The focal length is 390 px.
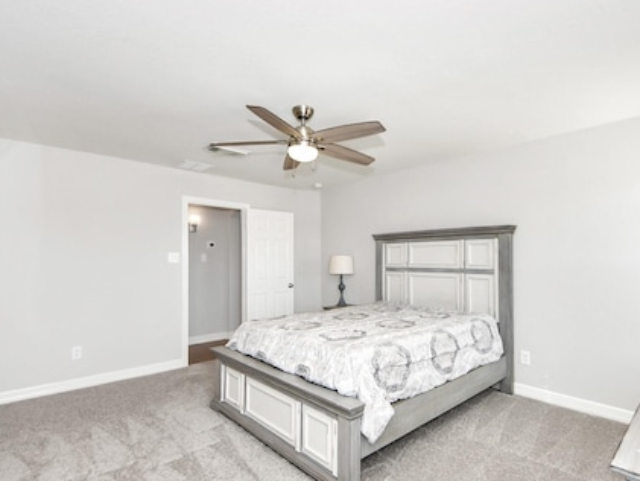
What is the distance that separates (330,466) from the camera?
7.02 ft

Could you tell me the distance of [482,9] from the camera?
1720 mm

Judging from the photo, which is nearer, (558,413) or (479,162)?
(558,413)

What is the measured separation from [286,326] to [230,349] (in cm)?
52

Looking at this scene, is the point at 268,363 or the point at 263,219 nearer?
the point at 268,363

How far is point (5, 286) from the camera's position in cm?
366

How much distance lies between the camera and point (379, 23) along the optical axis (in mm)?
1844

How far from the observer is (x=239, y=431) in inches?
113

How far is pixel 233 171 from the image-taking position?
472 cm

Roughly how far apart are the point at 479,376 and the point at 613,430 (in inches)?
39.0

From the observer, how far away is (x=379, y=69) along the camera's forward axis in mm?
2262

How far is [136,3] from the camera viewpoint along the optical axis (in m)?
1.76

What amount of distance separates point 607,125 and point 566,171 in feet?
1.46

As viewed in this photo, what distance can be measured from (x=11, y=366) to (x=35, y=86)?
2.56 meters

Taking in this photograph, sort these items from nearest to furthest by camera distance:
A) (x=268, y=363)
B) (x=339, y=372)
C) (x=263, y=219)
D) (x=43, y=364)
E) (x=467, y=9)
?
(x=467, y=9) → (x=339, y=372) → (x=268, y=363) → (x=43, y=364) → (x=263, y=219)

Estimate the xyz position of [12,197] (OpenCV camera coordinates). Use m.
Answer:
(-2.77, -0.38, 3.72)

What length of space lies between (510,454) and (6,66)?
3.86 m

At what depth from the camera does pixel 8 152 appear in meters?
3.71

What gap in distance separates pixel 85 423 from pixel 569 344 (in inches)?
159

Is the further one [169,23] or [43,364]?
[43,364]

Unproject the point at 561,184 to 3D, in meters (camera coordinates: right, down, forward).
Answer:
(2.15, -0.48, 3.31)

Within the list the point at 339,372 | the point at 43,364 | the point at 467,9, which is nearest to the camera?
the point at 467,9

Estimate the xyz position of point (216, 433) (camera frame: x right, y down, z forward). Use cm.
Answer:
(-75, 143, 285)
